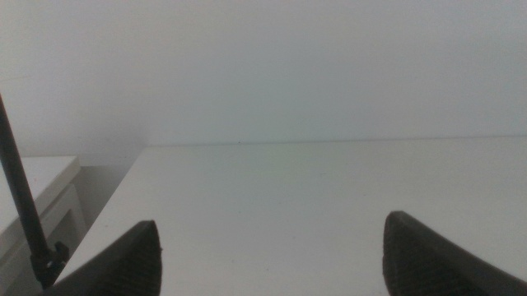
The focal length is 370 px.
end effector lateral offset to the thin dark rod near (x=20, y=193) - left 28.5 cm
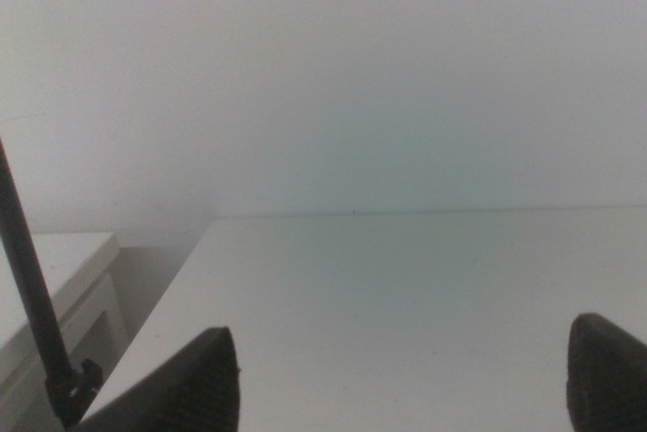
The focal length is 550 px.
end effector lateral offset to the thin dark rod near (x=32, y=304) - left 28.7 cm
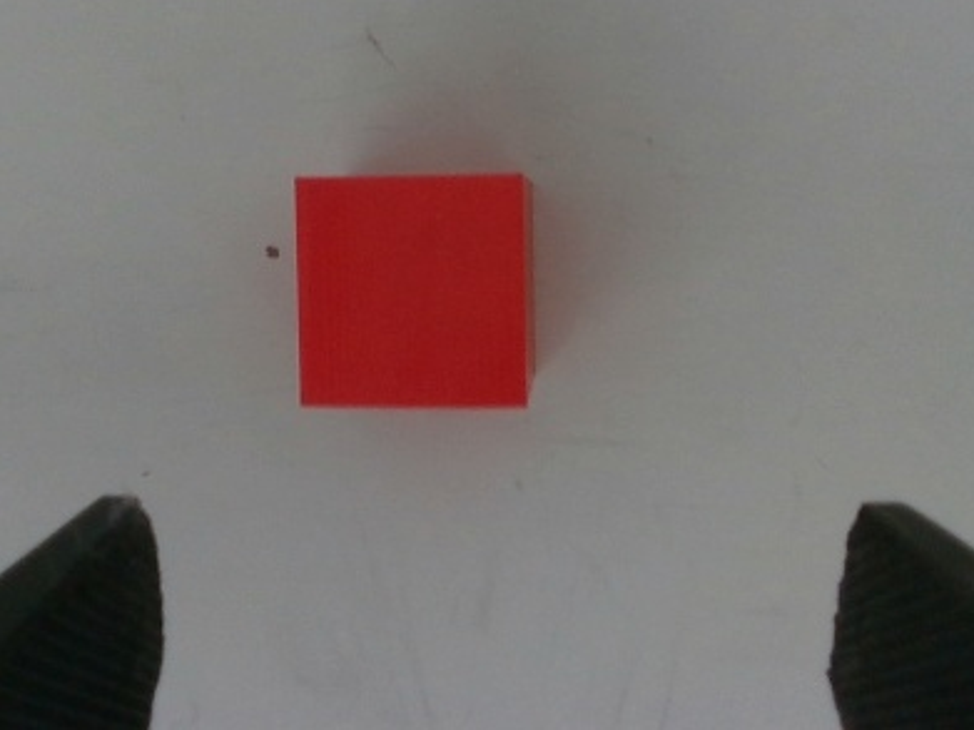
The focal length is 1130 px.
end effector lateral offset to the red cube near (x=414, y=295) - left 1.2 cm
